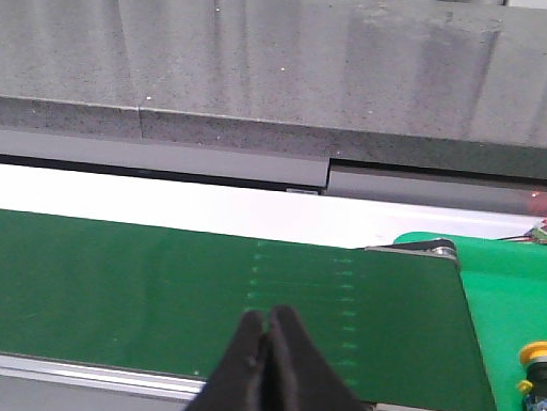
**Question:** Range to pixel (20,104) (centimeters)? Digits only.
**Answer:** 59.7

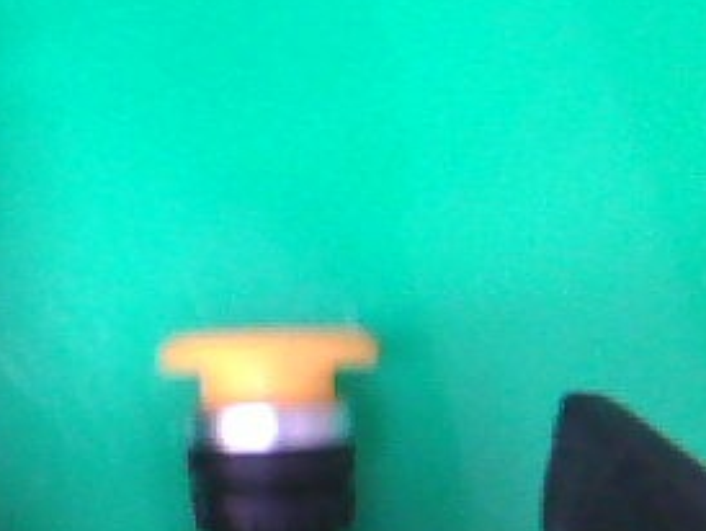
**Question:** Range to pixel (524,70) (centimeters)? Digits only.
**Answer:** 26.7

